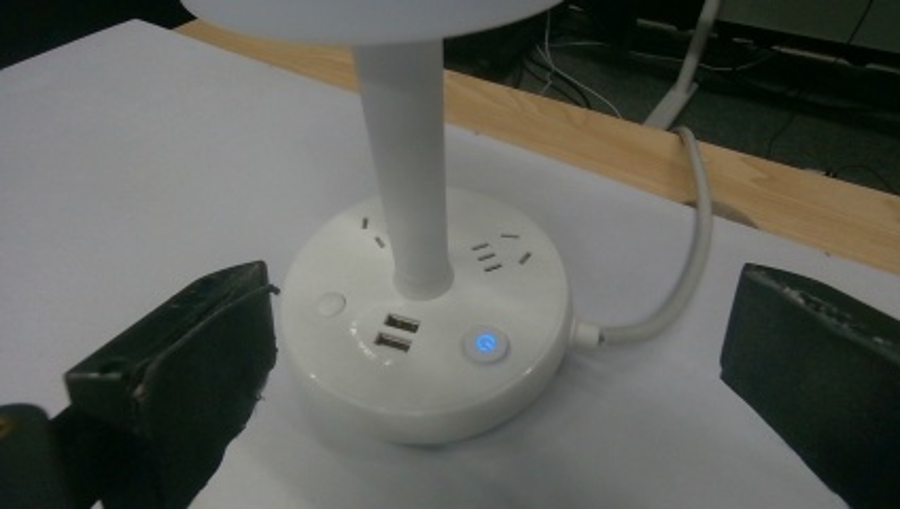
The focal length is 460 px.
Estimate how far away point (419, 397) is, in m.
0.153
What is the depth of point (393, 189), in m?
0.143
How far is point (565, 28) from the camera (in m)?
1.778
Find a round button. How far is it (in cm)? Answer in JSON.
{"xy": [485, 342], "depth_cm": 16.4}
